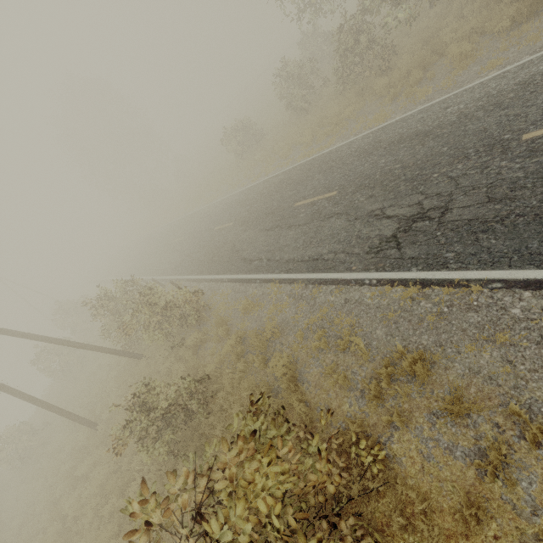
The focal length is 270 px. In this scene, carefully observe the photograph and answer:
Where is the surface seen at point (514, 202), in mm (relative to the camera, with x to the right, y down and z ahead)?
(4945, -1407, 5523)

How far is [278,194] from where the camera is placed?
13773mm

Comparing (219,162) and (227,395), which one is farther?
(219,162)

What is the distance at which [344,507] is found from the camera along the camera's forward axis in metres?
4.64

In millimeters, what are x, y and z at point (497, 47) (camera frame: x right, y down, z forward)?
(7612, -7527, 9141)

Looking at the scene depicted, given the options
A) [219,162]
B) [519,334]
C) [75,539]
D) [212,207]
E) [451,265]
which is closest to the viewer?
[519,334]

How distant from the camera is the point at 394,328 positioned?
597cm

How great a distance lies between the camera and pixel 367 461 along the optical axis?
4551 mm

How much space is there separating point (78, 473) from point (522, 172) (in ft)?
56.7

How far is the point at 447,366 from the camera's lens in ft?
16.1

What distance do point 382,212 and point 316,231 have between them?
95.6 inches

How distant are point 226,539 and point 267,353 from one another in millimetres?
5547

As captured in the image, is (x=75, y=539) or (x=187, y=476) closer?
(x=187, y=476)

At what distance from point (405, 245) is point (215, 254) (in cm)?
1041

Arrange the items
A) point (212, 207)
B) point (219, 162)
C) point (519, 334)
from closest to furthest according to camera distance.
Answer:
point (519, 334) → point (212, 207) → point (219, 162)

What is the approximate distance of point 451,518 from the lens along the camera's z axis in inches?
155

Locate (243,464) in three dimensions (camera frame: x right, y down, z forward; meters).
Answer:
(-0.34, 2.28, 3.20)

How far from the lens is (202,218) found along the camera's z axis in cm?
2125

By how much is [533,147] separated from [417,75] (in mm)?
7634

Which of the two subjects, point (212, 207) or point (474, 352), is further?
point (212, 207)

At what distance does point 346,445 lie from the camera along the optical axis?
5090 millimetres

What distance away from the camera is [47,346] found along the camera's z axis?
65.2ft
